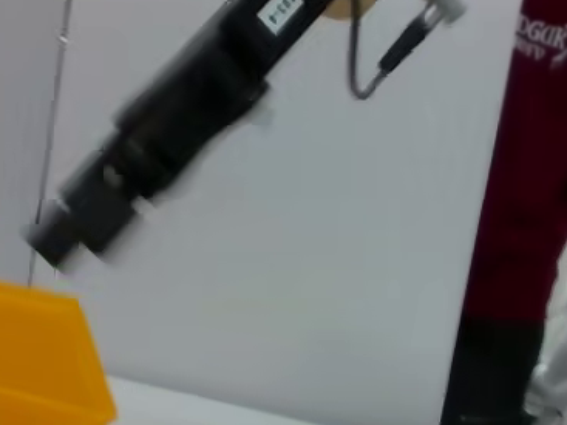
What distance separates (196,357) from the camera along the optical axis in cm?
86.9

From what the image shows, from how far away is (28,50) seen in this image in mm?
840

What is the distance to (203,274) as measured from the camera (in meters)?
0.868

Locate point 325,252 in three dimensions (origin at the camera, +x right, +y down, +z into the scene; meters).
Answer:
(0.037, 0.036, 0.849)

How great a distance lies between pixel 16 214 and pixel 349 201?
12.16 inches

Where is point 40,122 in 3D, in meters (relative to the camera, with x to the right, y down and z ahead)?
(-0.229, -0.085, 0.881)

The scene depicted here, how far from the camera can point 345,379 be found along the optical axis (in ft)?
2.778

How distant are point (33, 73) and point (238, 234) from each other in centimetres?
23.8

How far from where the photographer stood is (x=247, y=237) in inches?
33.88

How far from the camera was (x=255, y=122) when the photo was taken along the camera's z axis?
2.818 feet

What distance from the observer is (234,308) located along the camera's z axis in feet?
2.831

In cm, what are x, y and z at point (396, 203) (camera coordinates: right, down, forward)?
(9.8, -0.8, 84.0)

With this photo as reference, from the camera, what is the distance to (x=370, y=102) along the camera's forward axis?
33.20 inches

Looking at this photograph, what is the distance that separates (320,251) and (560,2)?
26.09 inches

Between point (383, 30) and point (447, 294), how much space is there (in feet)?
0.771

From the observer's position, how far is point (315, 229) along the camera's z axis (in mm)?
850

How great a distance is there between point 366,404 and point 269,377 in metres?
0.090

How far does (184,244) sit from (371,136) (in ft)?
0.640
